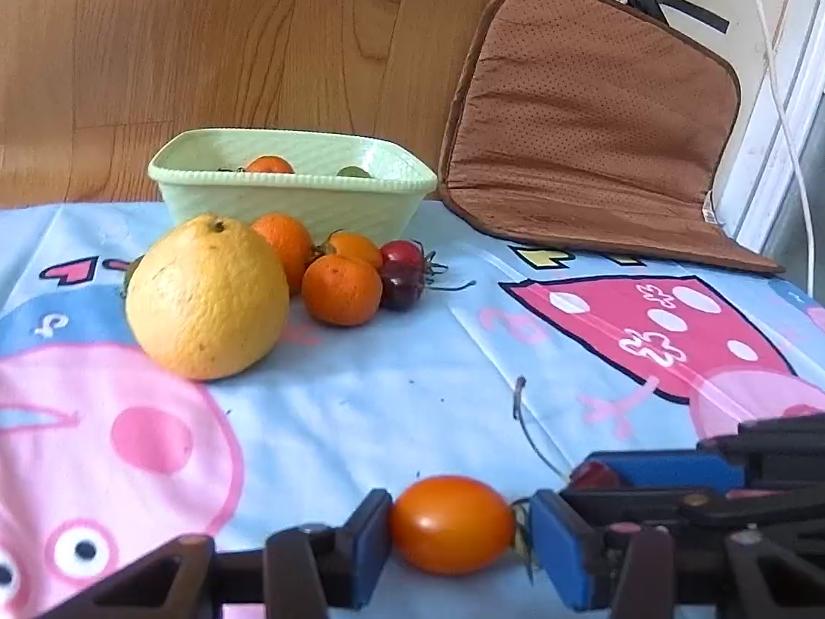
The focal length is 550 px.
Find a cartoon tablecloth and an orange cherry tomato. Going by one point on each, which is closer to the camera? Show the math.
Cartoon tablecloth: at (338, 384), depth ≈ 21.7 cm
Orange cherry tomato: at (453, 525), depth ≈ 14.1 cm
Depths: 14.1 < 21.7
Closer to the camera: orange cherry tomato
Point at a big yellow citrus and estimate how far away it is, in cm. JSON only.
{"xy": [209, 299], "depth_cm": 17.4}
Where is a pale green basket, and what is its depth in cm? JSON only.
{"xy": [308, 199], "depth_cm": 27.6}
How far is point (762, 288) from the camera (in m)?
0.478
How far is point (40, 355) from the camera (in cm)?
18.2
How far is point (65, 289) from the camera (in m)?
0.228
